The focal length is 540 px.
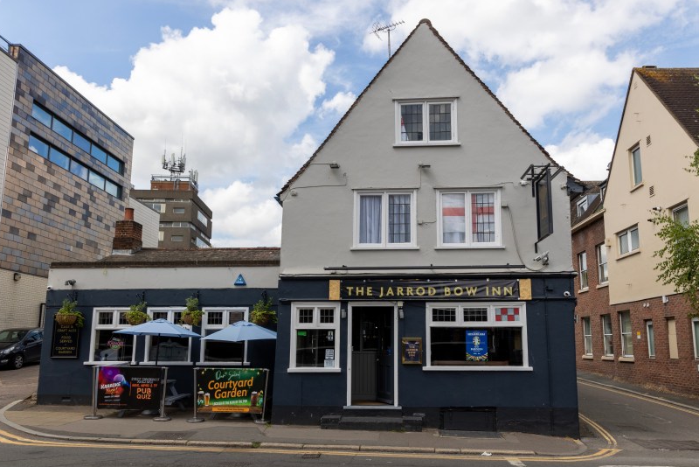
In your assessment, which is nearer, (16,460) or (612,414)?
(16,460)

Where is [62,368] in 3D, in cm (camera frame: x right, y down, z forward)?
(-790, 373, 1505)

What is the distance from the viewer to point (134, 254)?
17570 millimetres

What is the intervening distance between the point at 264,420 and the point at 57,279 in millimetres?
7656

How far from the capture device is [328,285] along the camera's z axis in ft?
42.7

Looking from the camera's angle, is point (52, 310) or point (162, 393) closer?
point (162, 393)

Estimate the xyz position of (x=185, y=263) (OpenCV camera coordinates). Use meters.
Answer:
(-4.55, 0.85, 15.18)

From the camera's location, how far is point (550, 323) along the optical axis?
1217 cm

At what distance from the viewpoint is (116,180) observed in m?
38.9

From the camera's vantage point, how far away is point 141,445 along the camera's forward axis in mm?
10345

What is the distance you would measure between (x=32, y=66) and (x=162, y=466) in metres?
29.2

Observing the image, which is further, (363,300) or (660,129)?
(660,129)

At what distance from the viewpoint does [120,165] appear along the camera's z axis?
129ft

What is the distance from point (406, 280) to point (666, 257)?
11.8 metres

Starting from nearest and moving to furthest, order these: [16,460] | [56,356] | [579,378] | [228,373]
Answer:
1. [16,460]
2. [228,373]
3. [56,356]
4. [579,378]

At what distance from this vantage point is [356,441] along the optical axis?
425 inches

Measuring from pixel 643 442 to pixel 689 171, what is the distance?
371 inches

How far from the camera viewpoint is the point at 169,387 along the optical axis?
1430cm

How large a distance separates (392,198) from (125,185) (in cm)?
3163

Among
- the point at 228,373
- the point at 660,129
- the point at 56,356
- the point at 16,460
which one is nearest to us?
the point at 16,460

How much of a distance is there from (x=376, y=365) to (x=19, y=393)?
38.1 ft

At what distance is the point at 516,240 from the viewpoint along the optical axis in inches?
501

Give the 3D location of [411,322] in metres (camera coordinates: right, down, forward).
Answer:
(1.47, 2.09, 12.61)
